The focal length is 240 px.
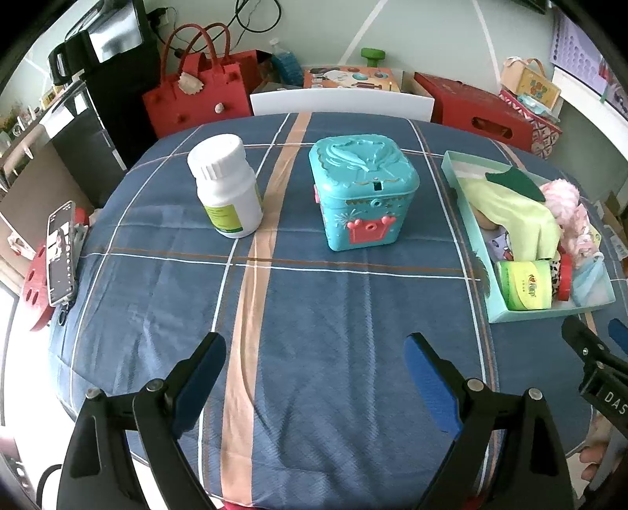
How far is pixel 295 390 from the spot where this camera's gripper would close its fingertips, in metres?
0.070

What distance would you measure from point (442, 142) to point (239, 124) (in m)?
0.386

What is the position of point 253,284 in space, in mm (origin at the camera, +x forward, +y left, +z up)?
(220, 55, -14)

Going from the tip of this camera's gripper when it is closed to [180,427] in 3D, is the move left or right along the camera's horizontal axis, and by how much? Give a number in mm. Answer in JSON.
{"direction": "left", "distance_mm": 42}

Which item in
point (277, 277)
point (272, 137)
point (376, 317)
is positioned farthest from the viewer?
point (272, 137)

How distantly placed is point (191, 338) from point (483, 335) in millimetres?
267

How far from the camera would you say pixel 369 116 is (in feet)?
1.280

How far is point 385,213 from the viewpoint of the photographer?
0.187 m

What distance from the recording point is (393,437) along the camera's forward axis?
0.464ft

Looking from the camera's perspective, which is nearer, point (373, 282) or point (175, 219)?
point (373, 282)

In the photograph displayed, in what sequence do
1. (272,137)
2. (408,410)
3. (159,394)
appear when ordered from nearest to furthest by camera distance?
(159,394), (408,410), (272,137)

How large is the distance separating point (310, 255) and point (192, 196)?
0.190m

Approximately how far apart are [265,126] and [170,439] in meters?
0.460

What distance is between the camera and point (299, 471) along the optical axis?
0.434 ft

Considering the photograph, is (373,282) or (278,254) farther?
(278,254)

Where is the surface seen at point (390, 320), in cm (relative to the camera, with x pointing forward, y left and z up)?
(19.2, -6.5, -4.2)

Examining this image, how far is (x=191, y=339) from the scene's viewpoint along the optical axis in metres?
0.193

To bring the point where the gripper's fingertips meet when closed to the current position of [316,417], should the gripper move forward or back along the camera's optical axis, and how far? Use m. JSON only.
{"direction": "forward", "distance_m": 0.025}

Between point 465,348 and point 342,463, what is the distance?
0.138 meters

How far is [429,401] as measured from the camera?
0.245 ft

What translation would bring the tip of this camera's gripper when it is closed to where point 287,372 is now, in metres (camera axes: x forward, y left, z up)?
(0.046, 0.019, -0.045)

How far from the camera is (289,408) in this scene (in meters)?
0.160

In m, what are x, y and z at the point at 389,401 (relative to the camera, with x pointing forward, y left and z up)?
(0.158, -0.059, -0.100)

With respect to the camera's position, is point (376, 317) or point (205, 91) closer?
point (376, 317)

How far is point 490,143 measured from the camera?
35.3cm

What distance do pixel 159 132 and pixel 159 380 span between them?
2.270 feet

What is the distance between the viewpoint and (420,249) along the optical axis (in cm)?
22.6
